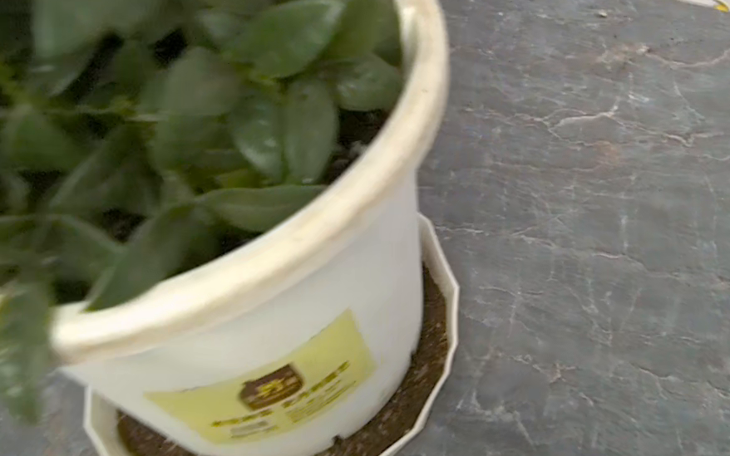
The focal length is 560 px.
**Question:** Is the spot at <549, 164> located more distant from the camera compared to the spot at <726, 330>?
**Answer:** Yes.

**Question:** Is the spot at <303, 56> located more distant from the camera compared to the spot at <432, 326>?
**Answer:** No.

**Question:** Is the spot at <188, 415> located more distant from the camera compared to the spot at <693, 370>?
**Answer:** No.

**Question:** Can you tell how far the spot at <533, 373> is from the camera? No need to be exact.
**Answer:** Around 24cm.

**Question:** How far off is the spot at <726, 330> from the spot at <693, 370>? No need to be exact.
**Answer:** Around 3cm.

